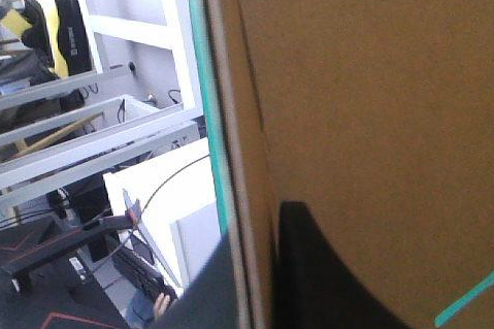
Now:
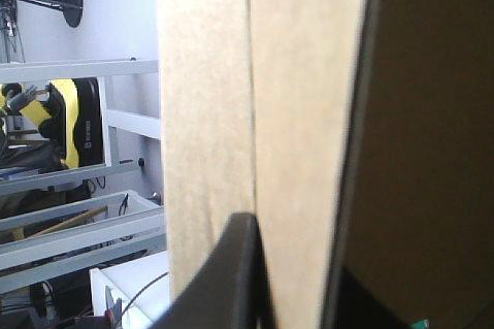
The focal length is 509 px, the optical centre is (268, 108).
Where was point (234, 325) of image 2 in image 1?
on the gripper
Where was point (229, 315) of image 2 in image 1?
on the gripper
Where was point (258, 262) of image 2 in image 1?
on the gripper
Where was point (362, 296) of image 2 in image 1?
on the gripper
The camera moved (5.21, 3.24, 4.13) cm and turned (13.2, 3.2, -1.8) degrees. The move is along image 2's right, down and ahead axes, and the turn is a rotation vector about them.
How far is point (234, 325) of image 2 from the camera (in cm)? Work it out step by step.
In image 1: it moves with the camera, so can't triangulate
Estimated depth ≈ 7.1 cm
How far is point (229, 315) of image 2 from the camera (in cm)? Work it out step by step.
In image 1: it moves with the camera, so can't triangulate
Estimated depth ≈ 7.4 cm
